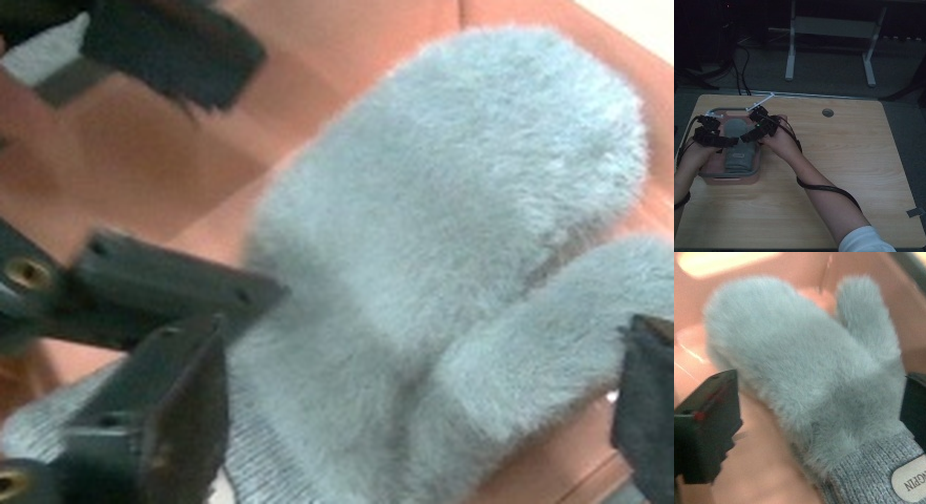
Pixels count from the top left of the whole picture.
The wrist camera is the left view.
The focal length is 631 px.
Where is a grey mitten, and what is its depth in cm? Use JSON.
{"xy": [443, 274], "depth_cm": 16.3}
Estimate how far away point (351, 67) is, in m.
0.257
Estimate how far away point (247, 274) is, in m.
0.155
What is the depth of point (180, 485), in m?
0.078
